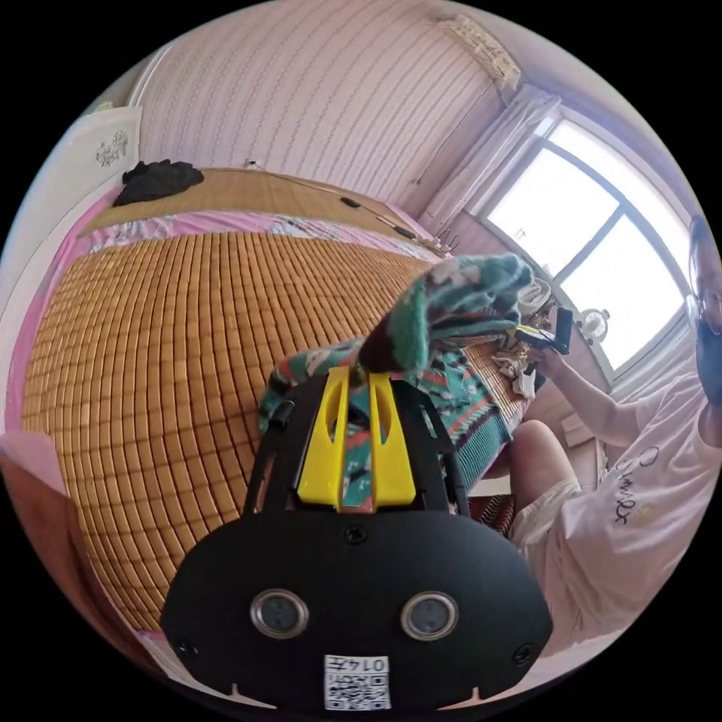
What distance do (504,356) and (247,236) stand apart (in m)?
1.03

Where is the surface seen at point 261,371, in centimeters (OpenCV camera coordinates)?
(-17.0, 0.2, 33.5)

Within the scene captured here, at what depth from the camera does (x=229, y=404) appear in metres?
0.28

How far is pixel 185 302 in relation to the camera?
0.32 meters

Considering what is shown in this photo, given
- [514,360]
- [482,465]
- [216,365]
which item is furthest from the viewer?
[514,360]

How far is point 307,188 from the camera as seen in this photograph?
1.05m

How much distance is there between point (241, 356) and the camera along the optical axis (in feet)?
1.07

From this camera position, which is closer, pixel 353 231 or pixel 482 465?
pixel 482 465

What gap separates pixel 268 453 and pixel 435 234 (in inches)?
95.91

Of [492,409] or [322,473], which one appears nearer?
[322,473]

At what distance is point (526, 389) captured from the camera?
2.293 feet

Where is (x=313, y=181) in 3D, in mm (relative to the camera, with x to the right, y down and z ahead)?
(-369, -1423, 1211)

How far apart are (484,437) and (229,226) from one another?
0.98m

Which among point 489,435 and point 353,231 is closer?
point 489,435

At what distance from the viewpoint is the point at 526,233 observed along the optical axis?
4.834ft

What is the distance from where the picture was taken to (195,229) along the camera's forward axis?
0.44 metres

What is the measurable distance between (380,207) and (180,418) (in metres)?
1.91

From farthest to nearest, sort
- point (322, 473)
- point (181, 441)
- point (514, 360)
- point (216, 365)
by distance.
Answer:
1. point (514, 360)
2. point (216, 365)
3. point (181, 441)
4. point (322, 473)

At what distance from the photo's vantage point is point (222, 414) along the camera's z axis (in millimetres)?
267

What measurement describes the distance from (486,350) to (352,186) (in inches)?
68.76

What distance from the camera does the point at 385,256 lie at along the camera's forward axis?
0.85 meters

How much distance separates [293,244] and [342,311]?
0.32m

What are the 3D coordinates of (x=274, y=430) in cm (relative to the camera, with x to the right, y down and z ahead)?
(-3.6, 2.5, 8.0)
